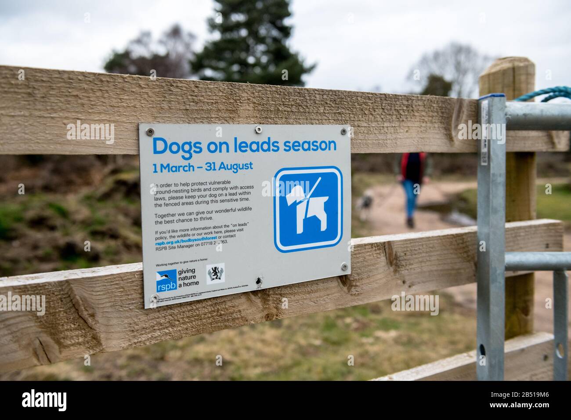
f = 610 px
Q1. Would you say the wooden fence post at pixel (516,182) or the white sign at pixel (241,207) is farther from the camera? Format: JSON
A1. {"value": "wooden fence post"}

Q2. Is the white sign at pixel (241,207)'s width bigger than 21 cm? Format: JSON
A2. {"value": true}

